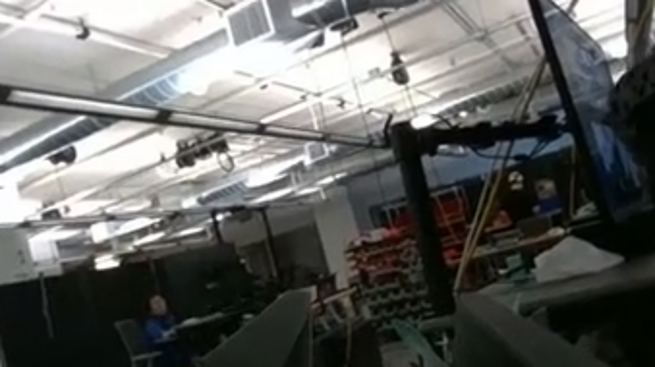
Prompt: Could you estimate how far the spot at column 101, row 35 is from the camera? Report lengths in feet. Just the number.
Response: 12.3

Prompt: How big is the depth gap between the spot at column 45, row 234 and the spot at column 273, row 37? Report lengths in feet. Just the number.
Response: 4.0

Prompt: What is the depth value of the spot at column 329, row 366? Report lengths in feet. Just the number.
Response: 12.7

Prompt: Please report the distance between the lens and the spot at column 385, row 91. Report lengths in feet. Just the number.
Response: 17.8

